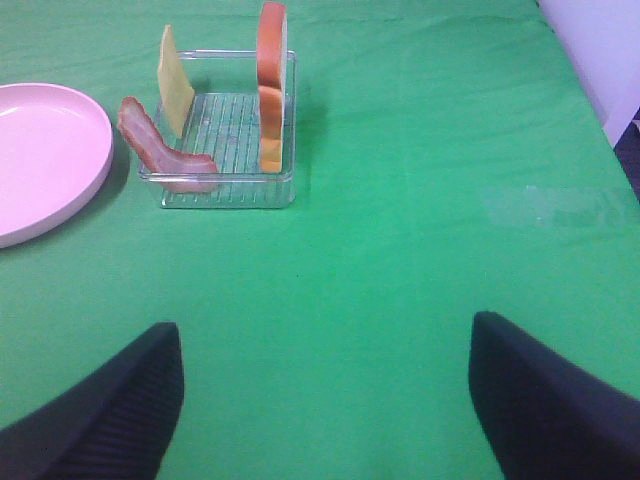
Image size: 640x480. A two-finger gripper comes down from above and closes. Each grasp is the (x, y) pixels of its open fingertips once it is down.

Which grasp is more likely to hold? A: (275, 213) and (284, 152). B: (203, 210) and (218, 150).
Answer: B

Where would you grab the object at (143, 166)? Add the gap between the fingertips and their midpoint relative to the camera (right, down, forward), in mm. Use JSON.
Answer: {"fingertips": [[206, 207], [207, 151]], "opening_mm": 73, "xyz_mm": [-107, -41, 473]}

